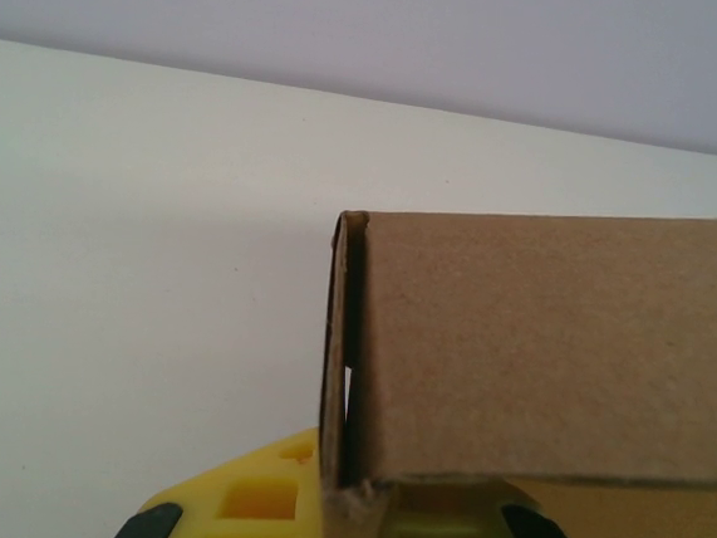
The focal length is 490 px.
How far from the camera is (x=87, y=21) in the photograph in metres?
0.42

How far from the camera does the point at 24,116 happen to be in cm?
34.3

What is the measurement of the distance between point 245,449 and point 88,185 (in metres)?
0.20

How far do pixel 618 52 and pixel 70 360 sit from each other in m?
0.48

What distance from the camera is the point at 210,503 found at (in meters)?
0.06

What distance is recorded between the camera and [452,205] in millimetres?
377

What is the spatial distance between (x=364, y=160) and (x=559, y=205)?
162 mm

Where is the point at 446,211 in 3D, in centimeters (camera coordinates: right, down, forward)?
(6.5, -4.3, 37.1)

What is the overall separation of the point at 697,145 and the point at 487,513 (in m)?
0.57

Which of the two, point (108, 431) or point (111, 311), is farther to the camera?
point (111, 311)

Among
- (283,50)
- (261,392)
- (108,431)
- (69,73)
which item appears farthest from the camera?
(283,50)

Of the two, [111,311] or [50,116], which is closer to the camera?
[111,311]

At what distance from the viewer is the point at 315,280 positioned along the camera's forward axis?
0.30 meters

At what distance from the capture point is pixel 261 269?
30.1 cm

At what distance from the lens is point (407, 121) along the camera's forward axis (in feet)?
1.44

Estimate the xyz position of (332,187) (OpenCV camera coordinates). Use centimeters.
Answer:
(-2.0, -5.9, 36.2)

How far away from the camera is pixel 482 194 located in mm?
393

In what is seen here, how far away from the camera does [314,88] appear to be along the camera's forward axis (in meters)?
0.47

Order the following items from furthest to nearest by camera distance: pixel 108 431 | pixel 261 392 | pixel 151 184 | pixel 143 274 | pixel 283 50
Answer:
pixel 283 50 > pixel 151 184 > pixel 143 274 > pixel 261 392 > pixel 108 431

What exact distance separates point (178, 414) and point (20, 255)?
137 mm

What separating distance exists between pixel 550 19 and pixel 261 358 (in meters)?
0.37

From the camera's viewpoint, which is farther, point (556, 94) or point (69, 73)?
point (556, 94)

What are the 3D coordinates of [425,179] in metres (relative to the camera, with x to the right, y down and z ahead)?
(0.052, -0.071, 0.391)
